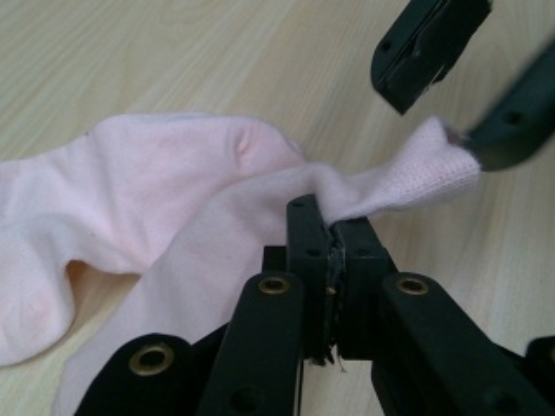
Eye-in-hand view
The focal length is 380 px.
Need depth of the surface at (394,309) from the camera. I need it in m. Tell me briefly.

The camera is 0.06 metres from the surface at (394,309).

Would the surface at (391,338) be more than 0.03 metres from the camera in this shot?

yes

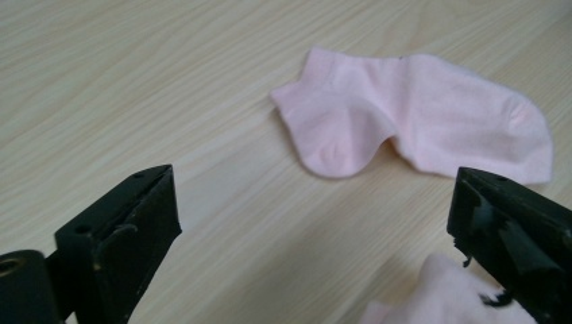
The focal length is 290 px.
Need depth of the surface at (472,155) from the camera. I need it in m. Tell me briefly.

The camera is 0.19 metres from the surface at (472,155).

Would the surface at (399,261) be more than 0.3 metres from the camera in this shot?

no

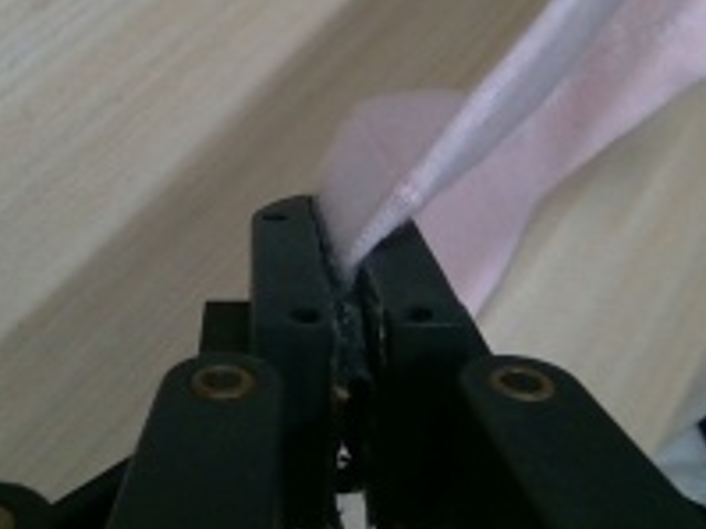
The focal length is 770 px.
Need depth of the surface at (572,275) from the camera. I need it in m. Tell me briefly.

The camera is 0.17 metres from the surface at (572,275).

Would the surface at (353,438) be more than 0.1 metres from the camera in this shot?

no

